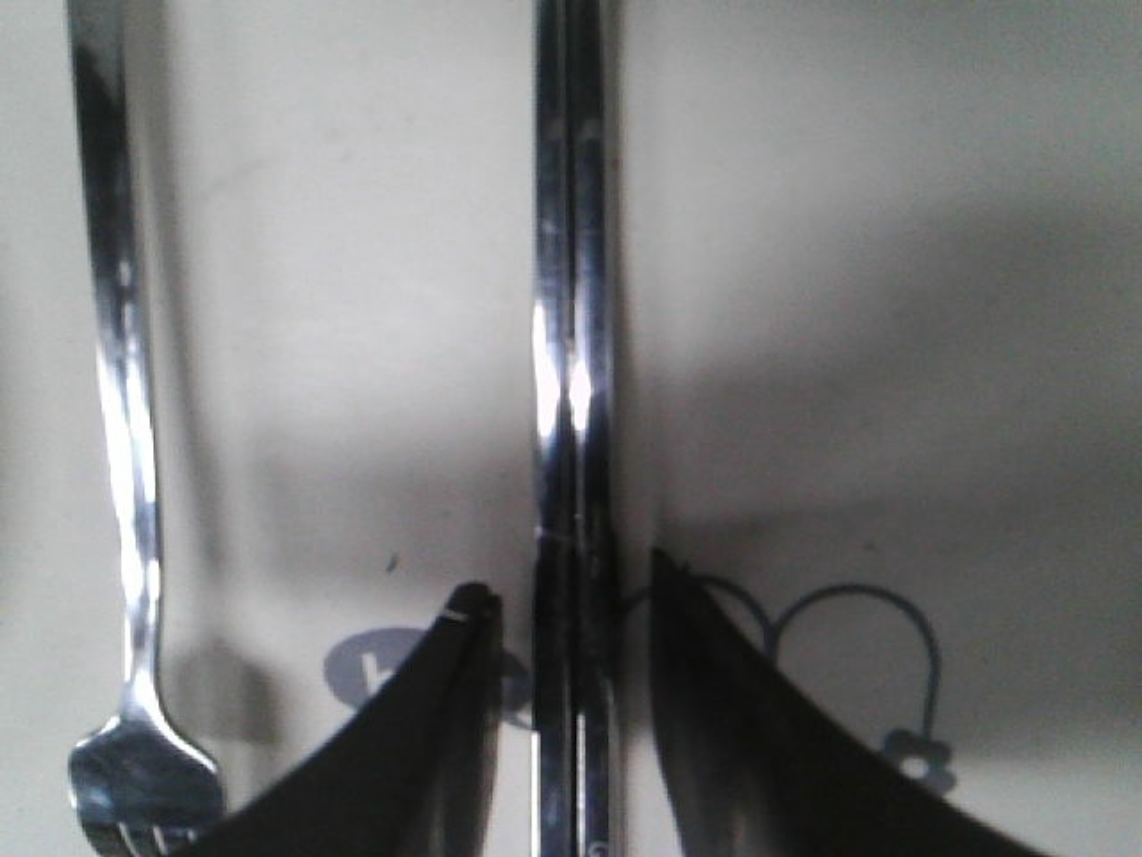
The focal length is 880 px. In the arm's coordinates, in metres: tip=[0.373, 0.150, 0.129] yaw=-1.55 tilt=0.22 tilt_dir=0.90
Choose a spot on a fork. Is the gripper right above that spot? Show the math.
Fork: pixel (145, 786)
Going straight down, the gripper lands at: (597, 619)
Gap right in the picture ≈ -0.062 m
Gap up in the picture ≈ -0.022 m
Picture right, in the arm's axes = (cos(yaw), sin(yaw)) = (cos(-1.55), sin(-1.55)) = (0.021, -1.000)
Picture up, in the arm's axes = (-sin(yaw), cos(yaw)) = (1.000, 0.021)
Move = gap right × picture right + gap up × picture up = -0.062 × (0.021, -1.000) + (-0.022) × (1.000, 0.021) = (-0.023, 0.062) m
Goal = tip + move = (0.373, 0.150) + (-0.023, 0.062) = (0.350, 0.212) m
Distance to move = √((-0.023)² + 0.062²) = 0.066 m
Lined up (within 0.02 m)? 0.066 ≥ 0.02, so no
